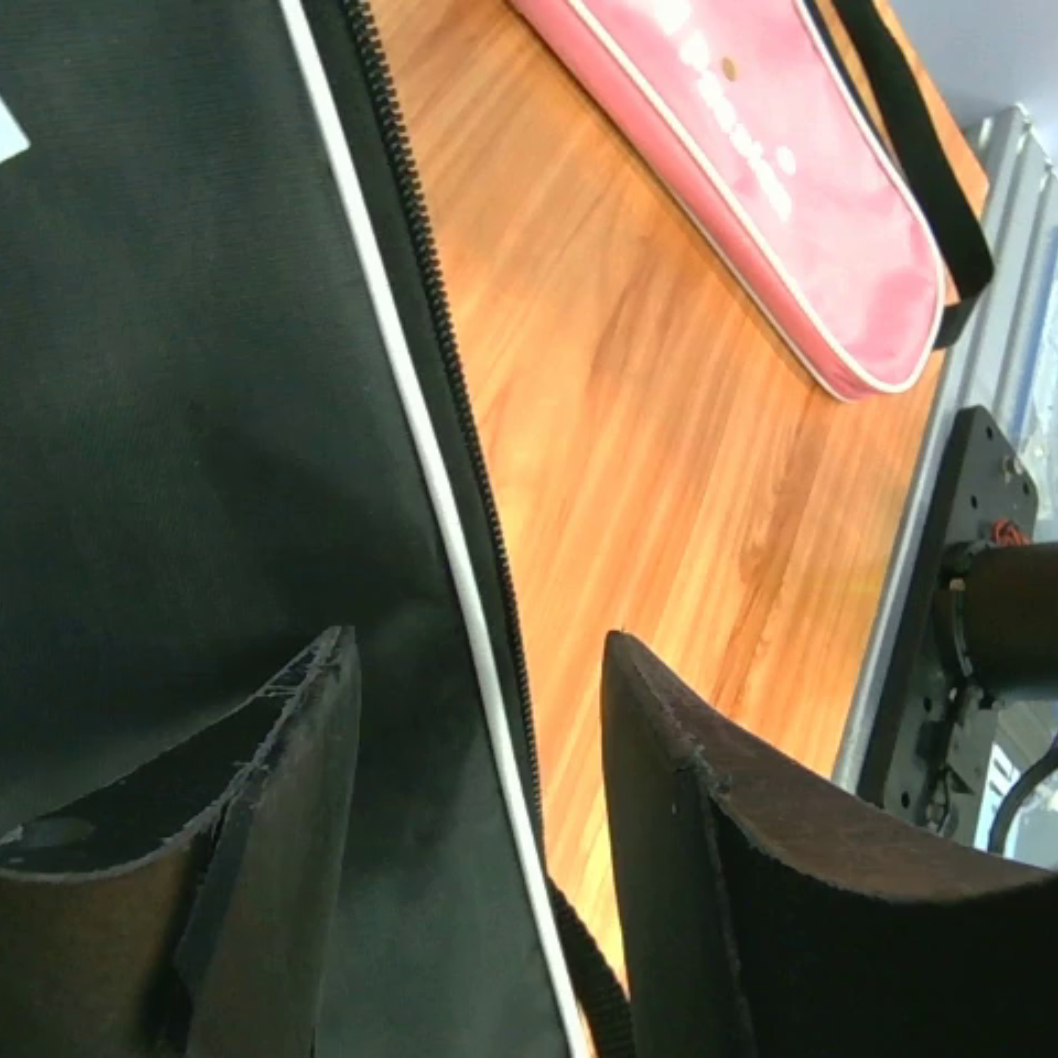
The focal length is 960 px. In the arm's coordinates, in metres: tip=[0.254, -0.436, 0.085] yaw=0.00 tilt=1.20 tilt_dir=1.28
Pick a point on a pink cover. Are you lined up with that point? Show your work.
Pink cover: pixel (706, 71)
Spot straight below the gripper: (269, 674)
Offset right in the image: about 0.135 m
Offset up in the image: about 0.205 m
Image right, in the arm's axes = (cos(yaw), sin(yaw)) = (cos(0.00), sin(0.00)) = (1.000, 0.000)
Image up, in the arm's axes = (-sin(yaw), cos(yaw)) = (0.000, 1.000)
Move = offset right * image right + offset up * image up = 0.135 * (1.000, 0.000) + 0.205 * (0.000, 1.000) = (0.135, 0.205) m
Goal = tip + move = (0.254, -0.436) + (0.135, 0.205) = (0.389, -0.231) m
Length of the move = sqrt(0.135^2 + 0.205^2) = 0.245 m
Lined up (within 0.02 m)? 0.245 >= 0.02, so no
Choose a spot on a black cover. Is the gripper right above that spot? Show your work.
Black cover: pixel (89, 320)
Spot straight below the gripper: (269, 674)
Offset right in the image: about -0.059 m
Offset up in the image: about 0.042 m
Image right, in the arm's axes = (cos(yaw), sin(yaw)) = (cos(0.00), sin(0.00)) = (1.000, 0.000)
Image up, in the arm's axes = (-sin(yaw), cos(yaw)) = (0.000, 1.000)
Move = offset right * image right + offset up * image up = -0.059 * (1.000, 0.000) + 0.042 * (0.000, 1.000) = (-0.059, 0.042) m
Goal = tip + move = (0.254, -0.436) + (-0.059, 0.042) = (0.195, -0.394) m
Length of the move = sqrt((-0.059)^2 + 0.042^2) = 0.072 m
Lined up (within 0.02 m)? 0.072 >= 0.02, so no
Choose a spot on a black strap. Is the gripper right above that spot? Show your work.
Black strap: pixel (926, 170)
Spot straight below the gripper: (269, 674)
Offset right in the image: about 0.287 m
Offset up in the image: about 0.232 m
Image right, in the arm's axes = (cos(yaw), sin(yaw)) = (cos(0.00), sin(0.00)) = (1.000, 0.000)
Image up, in the arm's axes = (-sin(yaw), cos(yaw)) = (0.000, 1.000)
Move = offset right * image right + offset up * image up = 0.287 * (1.000, 0.000) + 0.232 * (0.000, 1.000) = (0.287, 0.232) m
Goal = tip + move = (0.254, -0.436) + (0.287, 0.232) = (0.541, -0.204) m
Length of the move = sqrt(0.287^2 + 0.232^2) = 0.369 m
Lined up (within 0.02 m)? 0.369 >= 0.02, so no
